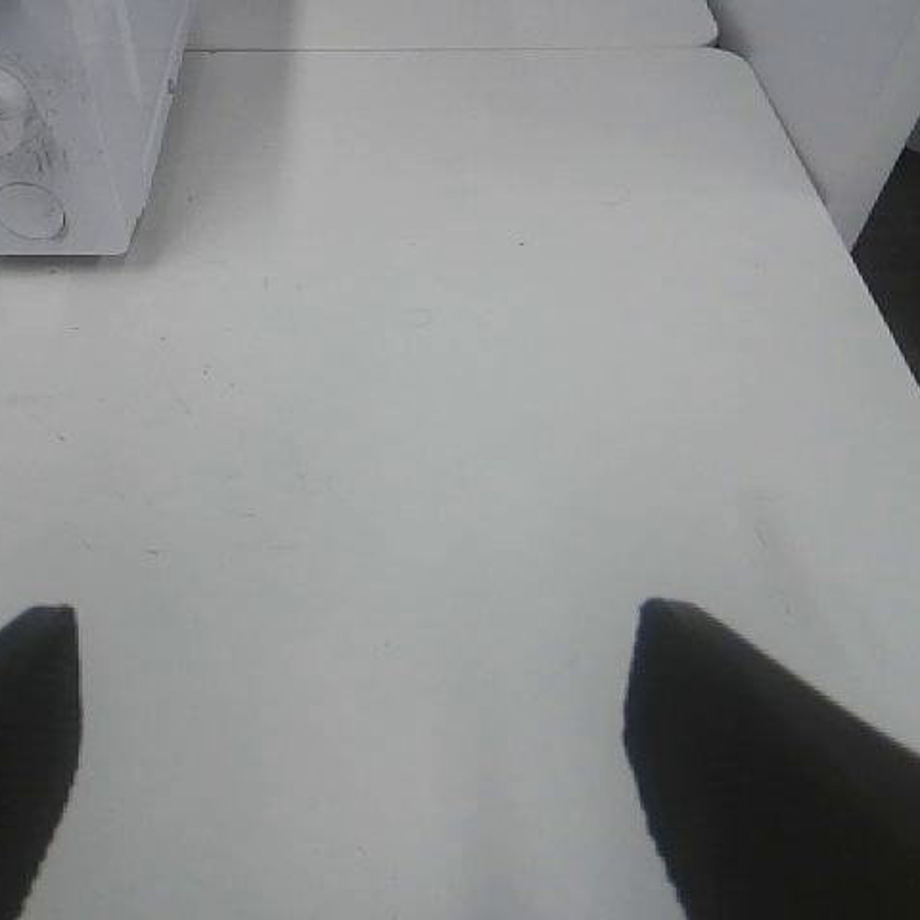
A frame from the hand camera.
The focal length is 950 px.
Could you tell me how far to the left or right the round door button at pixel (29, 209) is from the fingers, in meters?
Left by 0.158 m.
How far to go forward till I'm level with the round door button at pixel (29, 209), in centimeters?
Around 40.3 cm.
